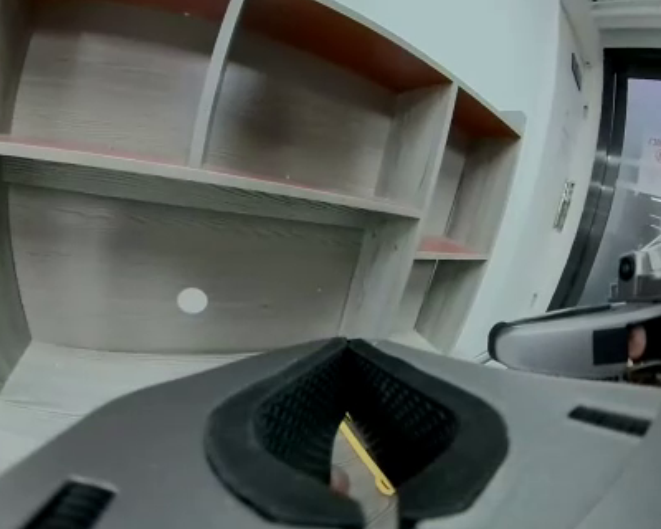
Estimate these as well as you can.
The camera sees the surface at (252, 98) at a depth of 303 mm.
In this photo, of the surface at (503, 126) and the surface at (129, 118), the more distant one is the surface at (503, 126).
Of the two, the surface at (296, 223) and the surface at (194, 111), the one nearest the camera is the surface at (194, 111).
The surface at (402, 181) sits 385 mm from the camera.
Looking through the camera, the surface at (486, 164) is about 487 mm away.
